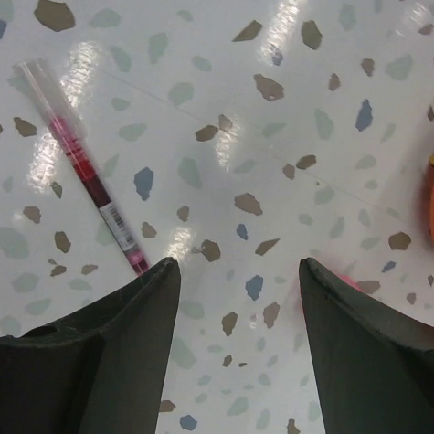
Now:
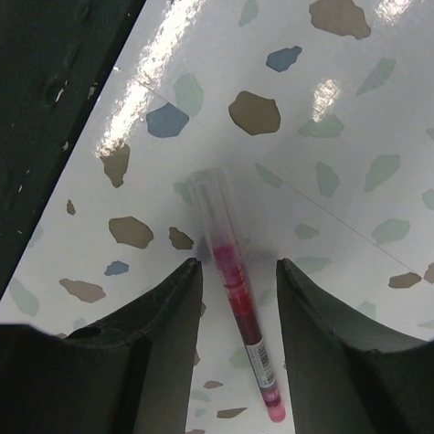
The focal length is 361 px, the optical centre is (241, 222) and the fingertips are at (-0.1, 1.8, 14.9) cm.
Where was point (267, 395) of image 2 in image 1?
[131, 258]
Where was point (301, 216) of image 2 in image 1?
[113, 90]
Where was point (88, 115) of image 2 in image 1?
out of view
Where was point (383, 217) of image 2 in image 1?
[171, 82]
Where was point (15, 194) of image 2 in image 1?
out of view
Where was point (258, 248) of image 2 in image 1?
[88, 121]
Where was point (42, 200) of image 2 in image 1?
out of view
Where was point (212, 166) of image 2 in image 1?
[34, 59]
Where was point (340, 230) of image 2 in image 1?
[145, 99]
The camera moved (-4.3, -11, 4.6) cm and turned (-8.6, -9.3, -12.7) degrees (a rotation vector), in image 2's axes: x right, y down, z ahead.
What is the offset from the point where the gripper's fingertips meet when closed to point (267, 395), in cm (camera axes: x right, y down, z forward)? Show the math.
In image 1: (131, 258)
Lens distortion: small
With the camera's turn undone = (131, 258) rotated by (8.6, 9.3, 12.7) degrees = (193, 186)
Parallax in y = 186 - 395 = -209 px
Pixels from centre = 186 - 222 = -36 px
Depth = (focal length * move down - pixels from centre * move ahead) / parallax = (361 * (-11) - (-36) * 4.6) / (-209) = (-3971 - (-165.6)) / (-209) = -3805.4 / (-209) = 18.2 cm
Right of the camera = (x - centre x) * depth / focal length = (267 - 241) * 18.2 / 361 = 1.3 cm
Down from the camera = (y - centre y) * depth / focal length = (395 - 222) * 18.2 / 361 = 8.7 cm
Offset = (right, down, depth) - fingertips = (1.3, 8.7, 18.2) - (-0.1, 1.8, 14.9) = (1.4, 6.9, 3.3) cm
Between the fingers? no
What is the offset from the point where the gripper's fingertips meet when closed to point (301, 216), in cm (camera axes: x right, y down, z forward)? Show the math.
In image 1: (113, 90)
Lens distortion: small
With the camera's turn undone = (113, 90) rotated by (8.6, 9.3, 12.7) degrees = (207, 11)
Parallax in y = 11 - 216 = -205 px
Pixels from centre = 11 - 222 = -211 px
Depth = (focal length * move down - pixels from centre * move ahead) / parallax = (361 * (-11) - (-211) * 4.6) / (-205) = (-3971 - (-970.6)) / (-205) = -3000.4 / (-205) = 14.6 cm
Right of the camera = (x - centre x) * depth / focal length = (301 - 241) * 14.6 / 361 = 2.4 cm
Down from the camera = (y - centre y) * depth / focal length = (216 - 222) * 14.6 / 361 = -0.2 cm
Offset = (right, down, depth) - fingertips = (2.4, -0.2, 14.6) - (-0.1, 1.8, 14.9) = (2.5, -2.0, -0.3) cm
Between the fingers? maybe
